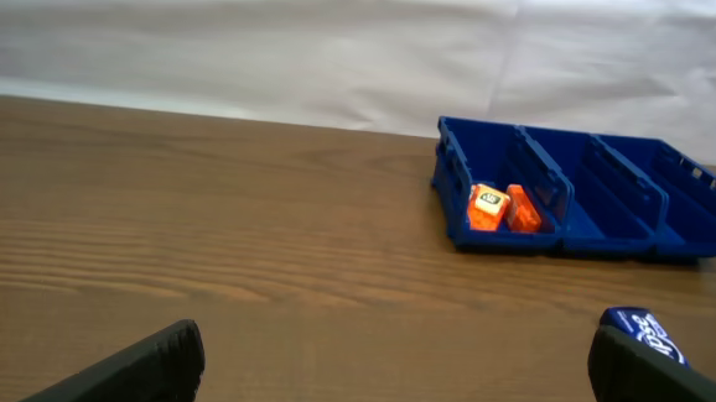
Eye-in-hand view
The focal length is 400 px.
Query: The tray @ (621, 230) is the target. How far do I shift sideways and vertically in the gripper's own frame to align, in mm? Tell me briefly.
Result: Shift 227 millimetres to the right and 143 millimetres down.
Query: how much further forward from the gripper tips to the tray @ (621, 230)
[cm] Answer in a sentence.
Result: In the gripper's forward direction, the gap from the tips to the tray @ (621, 230) measures 30.9 centimetres.
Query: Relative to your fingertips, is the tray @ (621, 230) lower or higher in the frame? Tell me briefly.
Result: The tray @ (621, 230) is higher in the frame.
